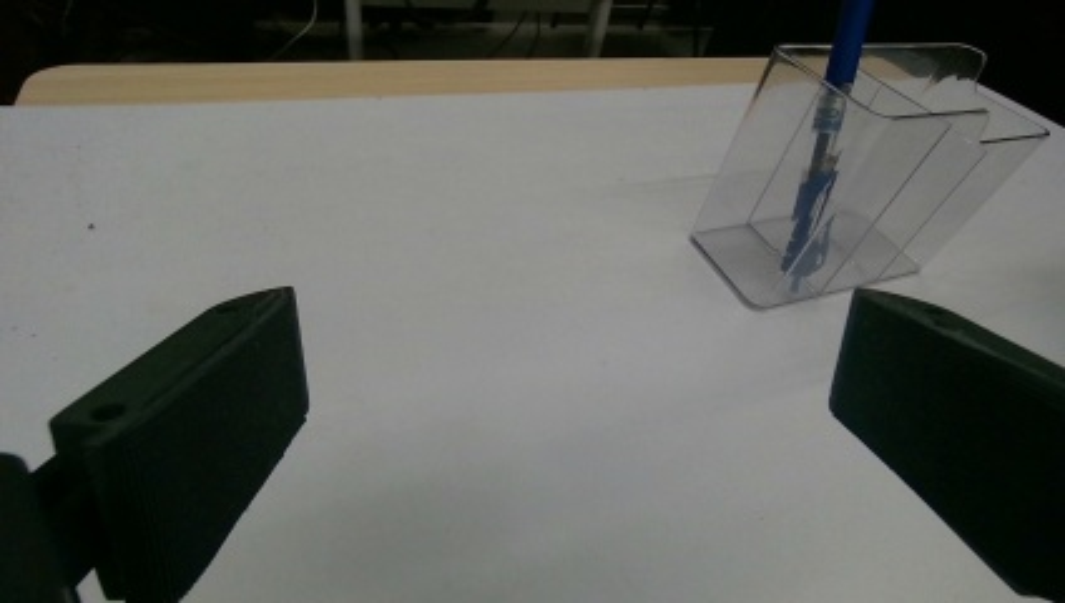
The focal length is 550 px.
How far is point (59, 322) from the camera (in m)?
0.20
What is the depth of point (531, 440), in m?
0.20
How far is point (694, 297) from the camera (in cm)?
26.5
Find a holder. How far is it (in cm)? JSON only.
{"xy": [880, 177], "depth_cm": 21.4}
